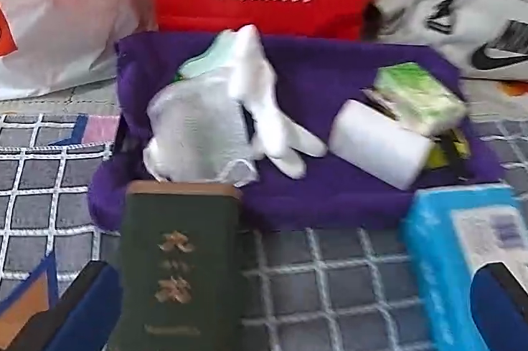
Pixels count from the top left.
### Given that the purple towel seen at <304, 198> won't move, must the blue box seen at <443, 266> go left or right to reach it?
left

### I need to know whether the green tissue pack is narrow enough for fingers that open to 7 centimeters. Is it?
no

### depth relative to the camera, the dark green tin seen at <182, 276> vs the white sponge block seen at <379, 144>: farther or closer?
closer

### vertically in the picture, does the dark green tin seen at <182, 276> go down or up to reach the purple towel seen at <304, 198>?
up

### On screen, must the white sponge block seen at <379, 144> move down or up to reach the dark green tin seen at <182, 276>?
down

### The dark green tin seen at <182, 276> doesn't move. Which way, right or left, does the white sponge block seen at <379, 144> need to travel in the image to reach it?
left

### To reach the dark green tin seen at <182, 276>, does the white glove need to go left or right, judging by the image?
left

